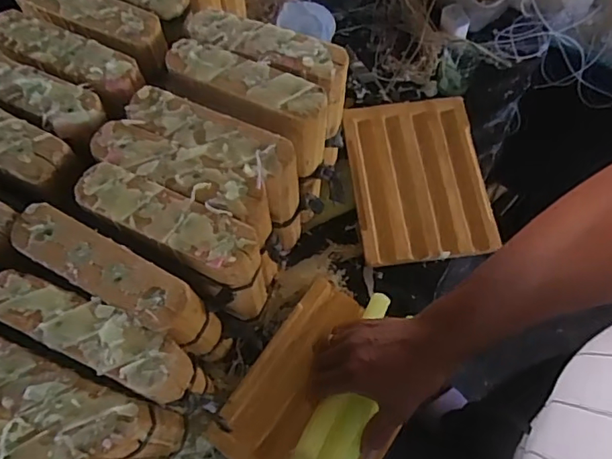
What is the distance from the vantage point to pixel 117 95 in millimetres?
505

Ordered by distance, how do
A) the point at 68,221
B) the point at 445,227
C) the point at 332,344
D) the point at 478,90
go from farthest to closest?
the point at 478,90 > the point at 445,227 > the point at 332,344 > the point at 68,221

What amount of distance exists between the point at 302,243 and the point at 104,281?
292mm

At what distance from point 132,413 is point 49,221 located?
0.175 m

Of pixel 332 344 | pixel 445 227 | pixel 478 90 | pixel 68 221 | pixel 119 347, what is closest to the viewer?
pixel 119 347

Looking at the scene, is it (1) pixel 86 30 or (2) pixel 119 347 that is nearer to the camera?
(2) pixel 119 347

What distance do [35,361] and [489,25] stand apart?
0.736 metres

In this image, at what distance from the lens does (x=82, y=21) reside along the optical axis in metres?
0.539

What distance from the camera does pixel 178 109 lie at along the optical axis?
0.485 m

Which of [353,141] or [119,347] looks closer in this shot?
[119,347]

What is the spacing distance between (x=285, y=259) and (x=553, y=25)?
530 millimetres

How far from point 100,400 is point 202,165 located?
20.6 centimetres

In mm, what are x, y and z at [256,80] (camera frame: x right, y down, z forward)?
(-47, -142, 497)

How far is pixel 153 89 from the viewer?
0.492 meters

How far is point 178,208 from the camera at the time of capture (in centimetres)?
44.2

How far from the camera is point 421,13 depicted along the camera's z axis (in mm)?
772

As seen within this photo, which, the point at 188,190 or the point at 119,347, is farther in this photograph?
the point at 188,190

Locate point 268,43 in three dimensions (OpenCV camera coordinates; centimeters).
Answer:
(-3.7, -18.4, 51.8)

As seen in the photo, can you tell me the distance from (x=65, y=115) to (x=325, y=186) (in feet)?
0.876

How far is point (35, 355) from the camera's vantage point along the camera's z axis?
0.400 metres

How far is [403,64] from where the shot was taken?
2.508 ft

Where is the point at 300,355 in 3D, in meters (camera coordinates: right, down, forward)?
(-0.006, 0.142, 0.587)

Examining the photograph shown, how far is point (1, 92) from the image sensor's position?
0.496 metres
